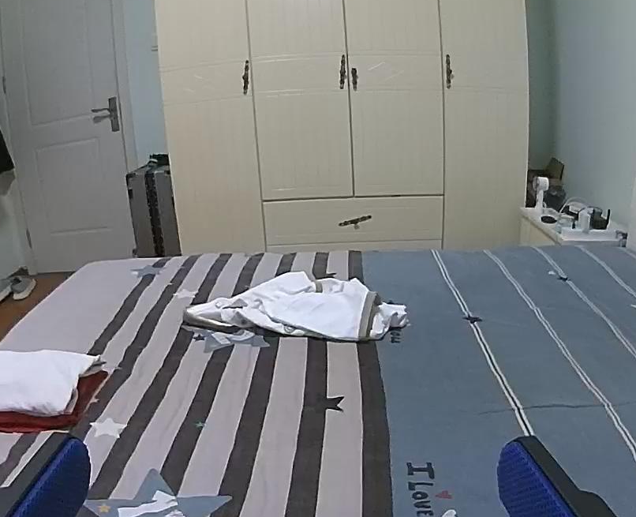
Prompt: How far is the surface at 362,87 from me, looking through this camera (metres)?
Response: around 1.92 m

Prompt: What distance is there between the surface at 362,87 and the surface at 430,479 (metres)?
Response: around 1.64 m

Prompt: The surface at 87,164 vs the surface at 430,479, which is nearer the lens?
Response: the surface at 430,479

Prompt: Distance of the surface at 252,491 from the lens (metres)?
Response: around 0.61 m

